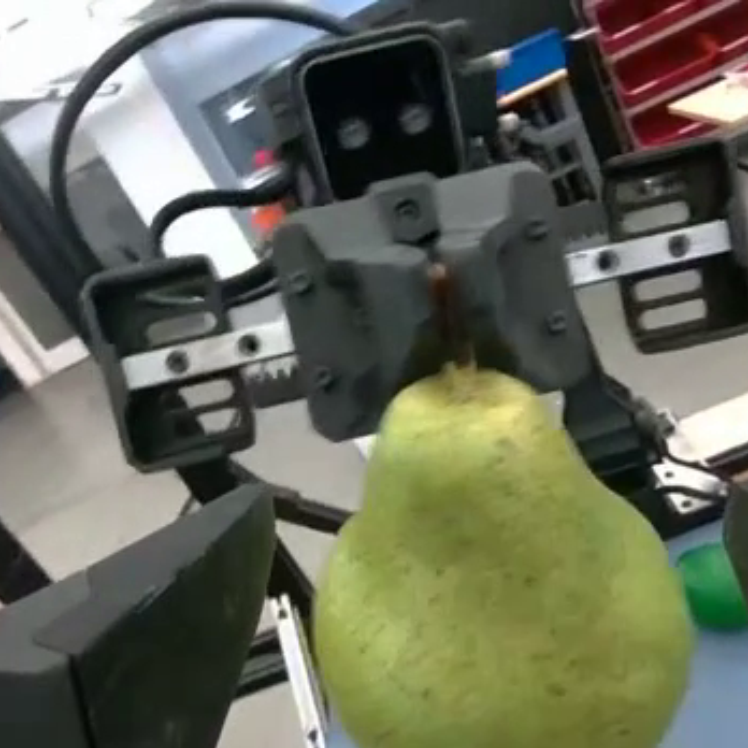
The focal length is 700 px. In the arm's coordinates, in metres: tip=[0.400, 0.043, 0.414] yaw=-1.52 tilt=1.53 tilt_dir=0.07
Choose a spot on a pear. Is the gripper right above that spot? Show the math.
Pear: at (506, 635)
Where the gripper would land: (588, 677)
Gap right in the picture ≈ -0.011 m
Gap up in the picture ≈ 0.005 m
Picture right, in the arm's axes = (cos(yaw), sin(yaw)) = (cos(-1.52), sin(-1.52)) = (0.051, -0.999)
Picture up, in the arm's axes = (-sin(yaw), cos(yaw)) = (0.999, 0.051)
Move = gap right × picture right + gap up × picture up = -0.011 × (0.051, -0.999) + 0.005 × (0.999, 0.051) = (0.004, 0.011) m
Target = tip + move = (0.400, 0.043) + (0.004, 0.011) = (0.404, 0.054) m
Length of the move = √(0.004² + 0.011²) = 0.012 m
Lined up (within 0.02 m)? 0.012 < 0.02, so yes
